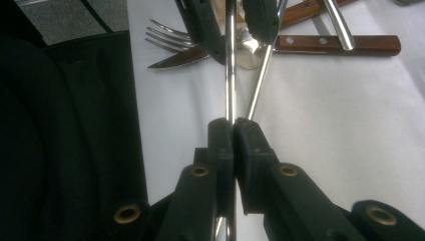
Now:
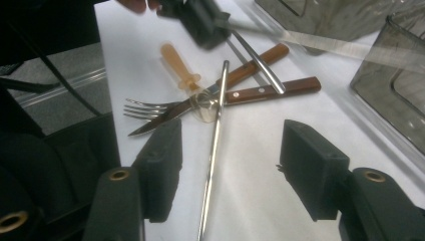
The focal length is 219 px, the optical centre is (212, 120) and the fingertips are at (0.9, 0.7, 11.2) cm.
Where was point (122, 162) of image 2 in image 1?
[139, 99]
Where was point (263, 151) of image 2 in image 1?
[308, 118]
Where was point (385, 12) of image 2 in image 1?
out of view
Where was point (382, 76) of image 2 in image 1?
out of view
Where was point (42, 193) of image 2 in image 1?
[45, 116]
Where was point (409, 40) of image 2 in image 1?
out of view
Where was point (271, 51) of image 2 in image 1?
out of view
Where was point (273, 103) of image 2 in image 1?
[331, 61]
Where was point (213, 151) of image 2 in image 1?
[251, 108]
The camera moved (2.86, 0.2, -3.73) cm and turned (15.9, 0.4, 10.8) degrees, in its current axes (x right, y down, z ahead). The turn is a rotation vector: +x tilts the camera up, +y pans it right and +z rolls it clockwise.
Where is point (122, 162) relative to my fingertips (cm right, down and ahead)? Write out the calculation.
Same point in image 1: (139, 99)
Lens distortion: small
Without the rotation = (139, 99) rotated by (-15.9, -0.4, -10.8) degrees = (139, 175)
Parallax in x = 139 - 122 = 17 px
Pixels from centre = 139 - 212 = -73 px
Depth = (focal length · move right - pixels from centre · move ahead) / parallax = (219 · 2.86 - (-73) · (-3.73)) / 17 = (626.34 - 272.29) / 17 = 354.05 / 17 = 20.8 cm
Right of the camera = (x - centre x) · depth / focal length = (122 - 212) · 20.8 / 219 = -8.5 cm
Down from the camera = (y - centre y) · depth / focal length = (162 - 120) · 20.8 / 219 = 4.0 cm
From the fingertips = (right, down, depth) - fingertips = (-8.5, 4.0, 20.8) - (0.9, 0.7, 11.2) = (-9.4, 3.3, 9.6) cm
Between the fingers? no
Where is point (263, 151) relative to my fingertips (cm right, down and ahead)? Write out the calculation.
Same point in image 1: (308, 118)
Lens distortion: small
Without the rotation = (308, 118) rotated by (-15.9, -0.4, -10.8) degrees = (312, 161)
Parallax in x = 312 - 263 = 49 px
Pixels from centre = 312 - 212 = 100 px
Depth = (focal length · move right - pixels from centre · move ahead) / parallax = (219 · 2.86 - 100 · (-3.73)) / 49 = (626.34 - (-373)) / 49 = 999.34 / 49 = 20.4 cm
Right of the camera = (x - centre x) · depth / focal length = (263 - 212) · 20.4 / 219 = 4.8 cm
Down from the camera = (y - centre y) · depth / focal length = (151 - 120) · 20.4 / 219 = 2.9 cm
From the fingertips = (right, down, depth) - fingertips = (4.8, 2.9, 20.4) - (0.9, 0.7, 11.2) = (3.9, 2.2, 9.2) cm
Between the fingers? no
